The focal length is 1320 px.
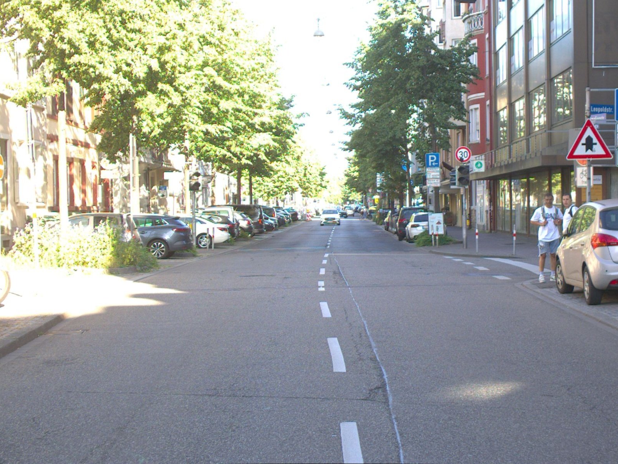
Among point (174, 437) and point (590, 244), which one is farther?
point (590, 244)

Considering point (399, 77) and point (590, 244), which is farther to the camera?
point (399, 77)

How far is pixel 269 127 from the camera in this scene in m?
72.4

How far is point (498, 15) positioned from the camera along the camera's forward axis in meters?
73.1

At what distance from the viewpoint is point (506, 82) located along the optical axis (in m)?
69.4

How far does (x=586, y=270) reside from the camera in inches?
852

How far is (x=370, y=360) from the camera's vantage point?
42.9ft

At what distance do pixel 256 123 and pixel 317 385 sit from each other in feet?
164

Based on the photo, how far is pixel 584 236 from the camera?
2239cm

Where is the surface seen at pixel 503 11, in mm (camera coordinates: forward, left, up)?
(70280, -10322, 11655)

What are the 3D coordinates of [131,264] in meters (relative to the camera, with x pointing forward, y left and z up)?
(32.34, 4.32, -0.78)

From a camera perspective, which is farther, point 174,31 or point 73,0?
point 174,31

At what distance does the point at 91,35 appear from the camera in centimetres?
3210

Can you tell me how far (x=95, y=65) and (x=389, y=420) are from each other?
24.6 m

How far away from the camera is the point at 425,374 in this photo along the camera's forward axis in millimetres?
12178

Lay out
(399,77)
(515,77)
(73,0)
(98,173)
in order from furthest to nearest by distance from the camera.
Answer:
(515,77), (98,173), (399,77), (73,0)

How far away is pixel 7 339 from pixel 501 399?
638 centimetres

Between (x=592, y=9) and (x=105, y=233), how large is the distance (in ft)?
69.0

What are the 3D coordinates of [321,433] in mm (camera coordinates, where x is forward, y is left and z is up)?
(8939, -86, -1349)

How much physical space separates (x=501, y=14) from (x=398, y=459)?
211 ft

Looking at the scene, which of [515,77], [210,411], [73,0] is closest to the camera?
[210,411]

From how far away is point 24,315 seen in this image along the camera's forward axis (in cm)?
1779

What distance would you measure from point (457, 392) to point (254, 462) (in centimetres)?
341
